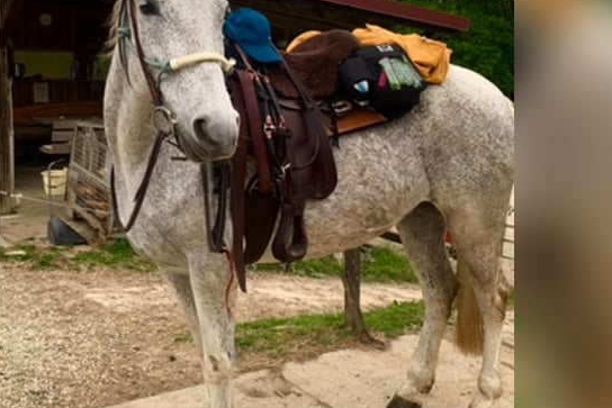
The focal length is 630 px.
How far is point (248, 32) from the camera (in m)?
2.752
